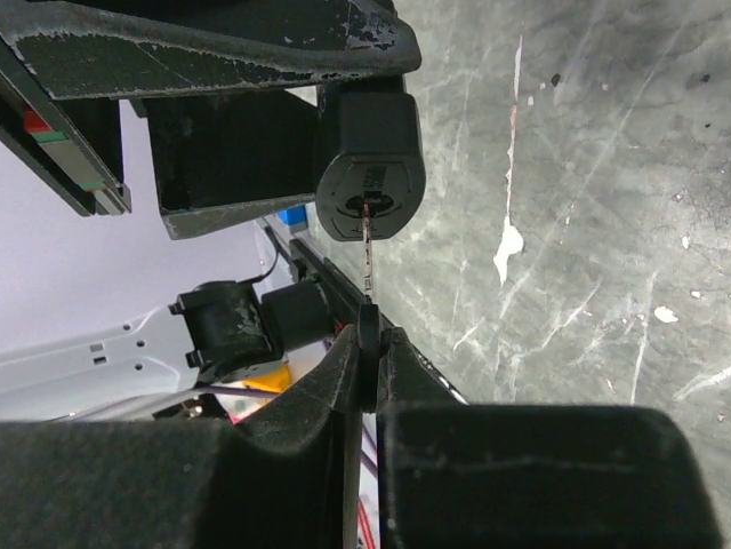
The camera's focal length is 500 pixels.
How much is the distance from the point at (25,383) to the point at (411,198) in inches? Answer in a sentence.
The distance of the point at (25,383) from the point at (411,198) is about 13.7 in.
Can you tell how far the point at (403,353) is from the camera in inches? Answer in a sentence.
The z-distance from the camera to the point at (403,353) is 4.4 in.
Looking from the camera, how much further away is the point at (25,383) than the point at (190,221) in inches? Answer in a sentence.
The range offset of the point at (25,383) beyond the point at (190,221) is 7.5 in.
